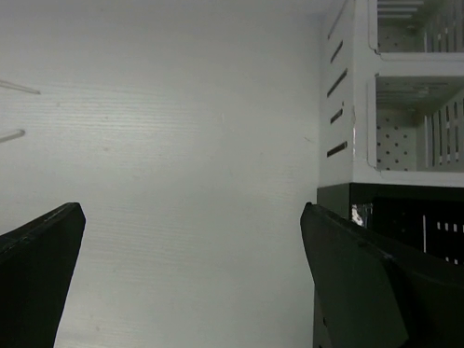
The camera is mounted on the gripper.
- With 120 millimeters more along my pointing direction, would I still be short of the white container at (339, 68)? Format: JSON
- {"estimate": true}
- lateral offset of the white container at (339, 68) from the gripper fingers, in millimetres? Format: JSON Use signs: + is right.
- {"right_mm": 134}
